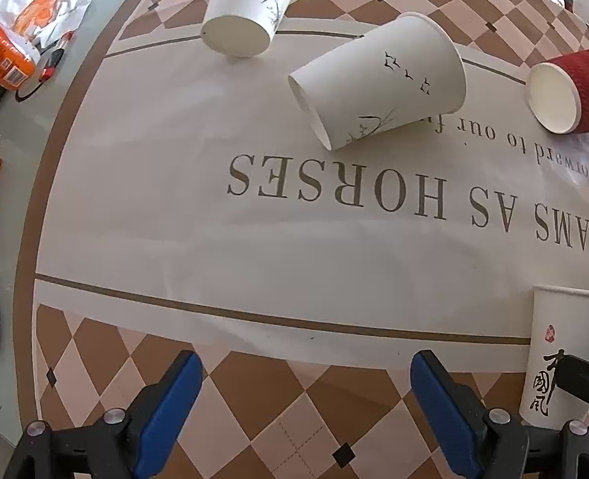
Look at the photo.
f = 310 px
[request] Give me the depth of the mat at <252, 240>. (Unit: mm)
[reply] approx. 187 mm
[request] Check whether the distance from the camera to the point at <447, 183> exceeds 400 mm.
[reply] no
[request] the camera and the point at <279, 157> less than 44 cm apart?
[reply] yes
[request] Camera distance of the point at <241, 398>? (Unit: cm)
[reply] approx. 16.9 cm
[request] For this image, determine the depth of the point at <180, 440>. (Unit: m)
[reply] approx. 0.165 m
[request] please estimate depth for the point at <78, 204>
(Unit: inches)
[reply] approx. 8.0 in
